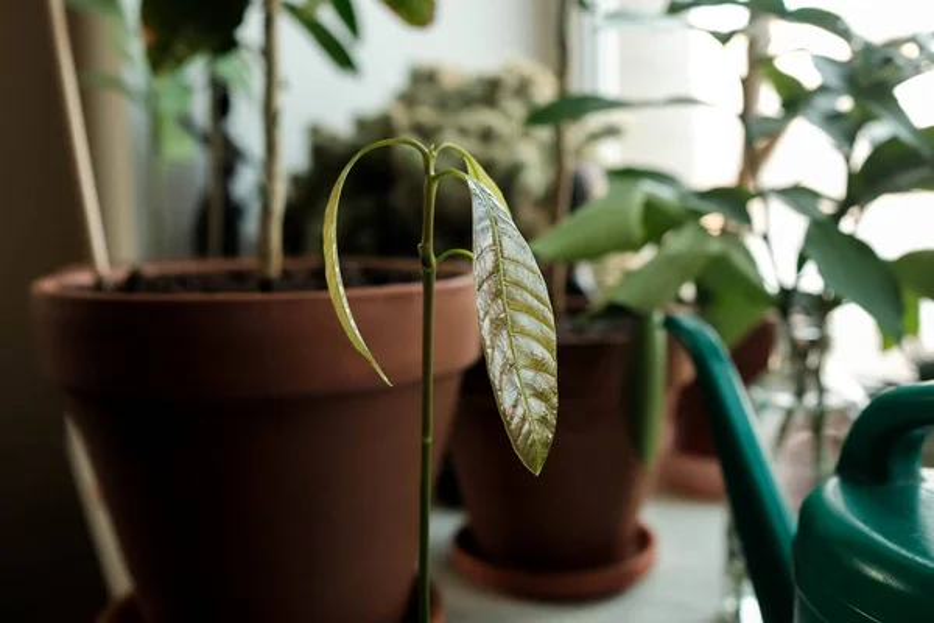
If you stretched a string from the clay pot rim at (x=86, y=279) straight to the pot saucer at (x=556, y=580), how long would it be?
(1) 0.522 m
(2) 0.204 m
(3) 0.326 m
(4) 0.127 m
3
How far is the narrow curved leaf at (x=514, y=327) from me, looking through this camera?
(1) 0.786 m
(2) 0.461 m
2
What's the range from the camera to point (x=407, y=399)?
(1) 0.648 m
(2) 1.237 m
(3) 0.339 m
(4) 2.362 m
1
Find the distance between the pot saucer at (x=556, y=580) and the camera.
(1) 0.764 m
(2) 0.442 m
1
